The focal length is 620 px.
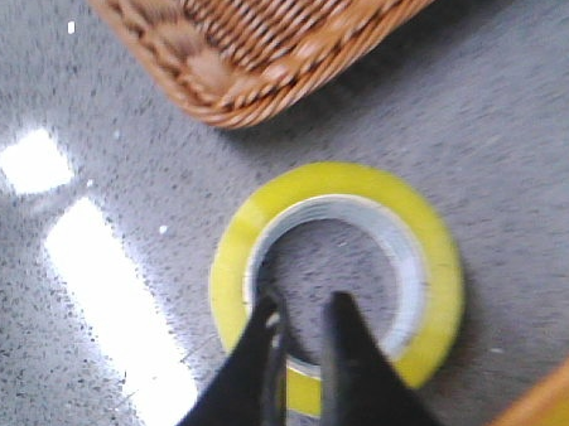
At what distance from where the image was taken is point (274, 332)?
3.89 inches

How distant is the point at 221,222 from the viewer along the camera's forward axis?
32.5 centimetres

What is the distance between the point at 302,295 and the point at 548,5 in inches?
8.46

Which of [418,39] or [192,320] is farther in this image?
[418,39]

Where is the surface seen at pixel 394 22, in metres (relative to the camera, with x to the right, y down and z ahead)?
(0.049, -0.085, 0.270)

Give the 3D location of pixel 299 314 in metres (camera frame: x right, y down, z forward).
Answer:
(0.008, 0.051, 0.318)

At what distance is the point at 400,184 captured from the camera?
279 mm

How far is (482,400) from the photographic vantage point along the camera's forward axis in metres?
0.308

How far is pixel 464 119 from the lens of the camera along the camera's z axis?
33.4cm

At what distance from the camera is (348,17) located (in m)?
0.292

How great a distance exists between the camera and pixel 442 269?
272 millimetres

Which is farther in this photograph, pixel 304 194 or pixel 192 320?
pixel 192 320

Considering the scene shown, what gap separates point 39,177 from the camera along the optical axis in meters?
0.330

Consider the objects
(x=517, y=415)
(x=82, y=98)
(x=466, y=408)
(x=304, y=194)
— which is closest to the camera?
(x=517, y=415)

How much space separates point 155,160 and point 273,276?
8.8cm

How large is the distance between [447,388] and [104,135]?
8.64 inches

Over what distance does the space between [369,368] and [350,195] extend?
0.635ft

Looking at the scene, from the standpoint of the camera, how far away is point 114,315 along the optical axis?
317 millimetres

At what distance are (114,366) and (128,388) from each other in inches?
0.51

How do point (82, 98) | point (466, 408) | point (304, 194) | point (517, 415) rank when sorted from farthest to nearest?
point (82, 98) > point (466, 408) > point (304, 194) > point (517, 415)

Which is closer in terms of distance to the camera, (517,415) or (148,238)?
(517,415)

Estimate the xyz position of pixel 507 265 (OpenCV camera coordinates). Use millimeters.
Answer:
(115, 27, 320)

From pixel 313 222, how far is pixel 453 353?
9.5cm
